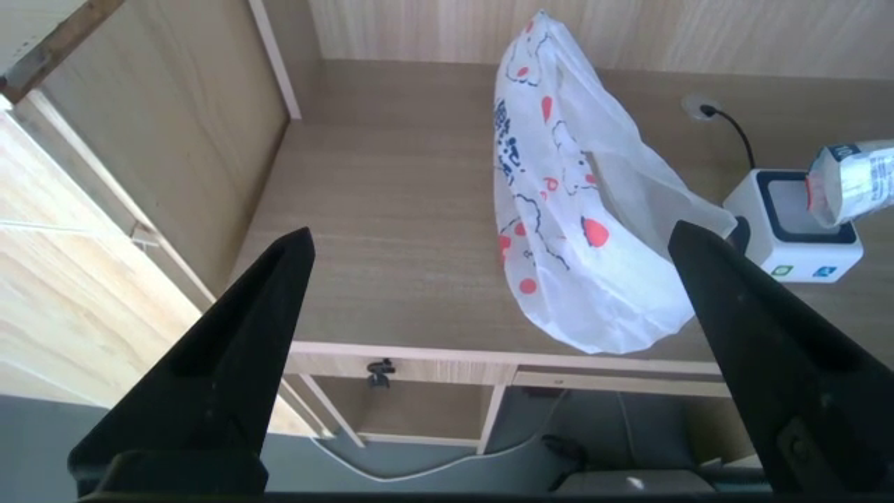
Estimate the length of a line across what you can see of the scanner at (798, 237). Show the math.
Actual size ≈ 14.3 cm
Endpoints: (744, 178), (836, 280)
Size in pixels = √((836 − 744)² + (280 − 178)²) = 137 px
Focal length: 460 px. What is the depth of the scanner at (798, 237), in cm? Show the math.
Distance = focal length × actual size ÷ size in pixels = 460 × 14.3 ÷ 137 = 48.0 cm
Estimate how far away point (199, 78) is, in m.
0.450
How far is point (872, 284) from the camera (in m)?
0.508
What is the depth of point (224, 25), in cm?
47.6
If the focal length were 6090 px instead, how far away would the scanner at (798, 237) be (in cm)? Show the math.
Distance = focal length × actual size ÷ size in pixels = 6090 × 14.3 ÷ 137 = 635.7 cm
